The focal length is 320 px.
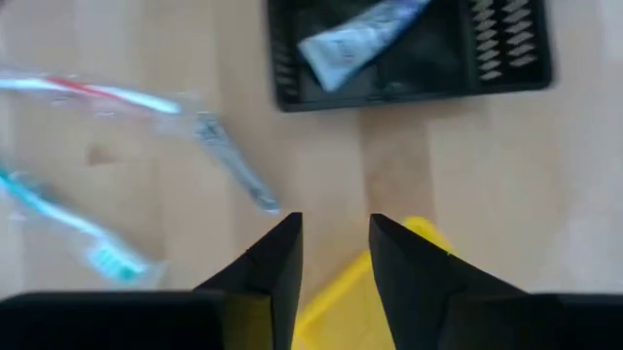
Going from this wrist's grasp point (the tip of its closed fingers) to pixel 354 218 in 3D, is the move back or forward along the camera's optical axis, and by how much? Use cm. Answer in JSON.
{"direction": "forward", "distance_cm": 10.9}

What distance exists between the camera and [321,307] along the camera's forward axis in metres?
0.214

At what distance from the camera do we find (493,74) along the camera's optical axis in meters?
0.206

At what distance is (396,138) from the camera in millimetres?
221

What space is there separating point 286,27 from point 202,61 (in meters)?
0.064

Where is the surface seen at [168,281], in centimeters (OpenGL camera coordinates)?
(-9.6, -7.3, -21.2)

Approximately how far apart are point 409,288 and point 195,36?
8.50 inches

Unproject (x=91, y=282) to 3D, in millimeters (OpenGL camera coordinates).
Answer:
(-148, -73, -210)

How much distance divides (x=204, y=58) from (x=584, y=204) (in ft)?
0.946

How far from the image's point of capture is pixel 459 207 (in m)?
0.220

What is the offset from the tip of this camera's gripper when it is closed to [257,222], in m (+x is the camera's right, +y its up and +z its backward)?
(-0.047, -0.015, -0.106)

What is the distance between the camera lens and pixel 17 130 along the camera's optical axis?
0.695 feet

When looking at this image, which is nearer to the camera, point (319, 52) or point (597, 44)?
point (319, 52)

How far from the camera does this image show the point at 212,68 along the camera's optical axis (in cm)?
21.8

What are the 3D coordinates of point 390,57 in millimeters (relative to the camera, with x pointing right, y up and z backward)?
(56, 81, -220)

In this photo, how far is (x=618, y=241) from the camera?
0.223 metres

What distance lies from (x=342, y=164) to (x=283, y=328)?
157 mm

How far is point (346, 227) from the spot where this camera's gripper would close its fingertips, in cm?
11.1

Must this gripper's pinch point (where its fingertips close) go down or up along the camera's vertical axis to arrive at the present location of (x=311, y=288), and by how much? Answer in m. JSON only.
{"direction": "down", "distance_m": 0.060}

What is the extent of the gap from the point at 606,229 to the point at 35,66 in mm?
416

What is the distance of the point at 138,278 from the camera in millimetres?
205

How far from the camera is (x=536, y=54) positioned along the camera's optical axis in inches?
6.95

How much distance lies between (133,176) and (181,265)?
0.227 ft
